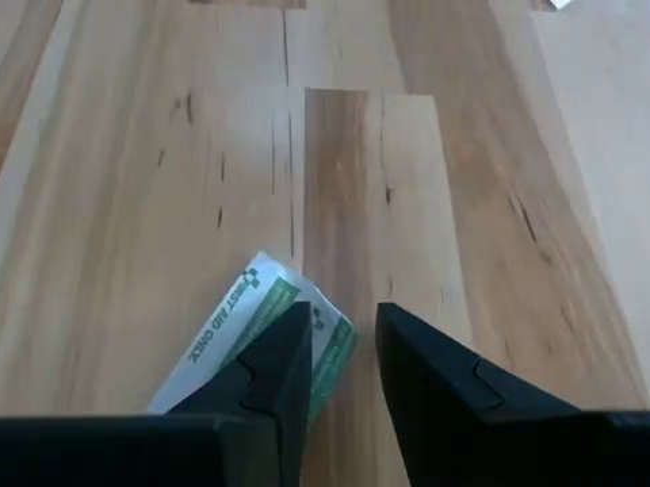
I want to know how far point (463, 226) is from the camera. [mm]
118 mm
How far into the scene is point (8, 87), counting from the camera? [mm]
119 mm
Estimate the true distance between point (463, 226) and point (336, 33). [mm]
77 mm
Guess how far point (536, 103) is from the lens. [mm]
140 mm
